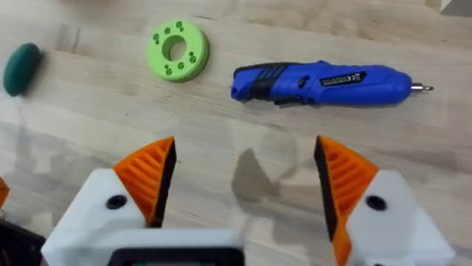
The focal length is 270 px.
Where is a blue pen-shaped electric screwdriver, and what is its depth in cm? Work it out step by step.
Location: (324, 83)
Endpoints: (234, 82), (421, 83)
Span in pixels = sqrt((421 - 234)^2 + (83 - 82)^2) = 187 px
Actual span ≈ 21.7 cm
Depth = focal length * actual span / span in pixels = 270 * 21.7 / 187 = 31.3 cm
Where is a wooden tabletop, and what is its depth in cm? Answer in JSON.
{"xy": [88, 111], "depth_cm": 42.5}
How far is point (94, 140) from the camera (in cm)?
41.6
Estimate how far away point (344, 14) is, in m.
0.349
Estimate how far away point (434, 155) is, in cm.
30.7
